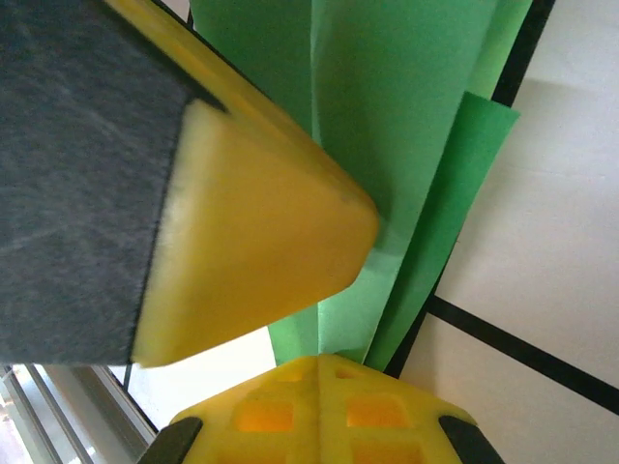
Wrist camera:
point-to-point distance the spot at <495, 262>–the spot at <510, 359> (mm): 18
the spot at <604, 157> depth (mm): 60
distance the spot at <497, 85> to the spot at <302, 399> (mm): 67
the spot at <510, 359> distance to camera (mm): 70
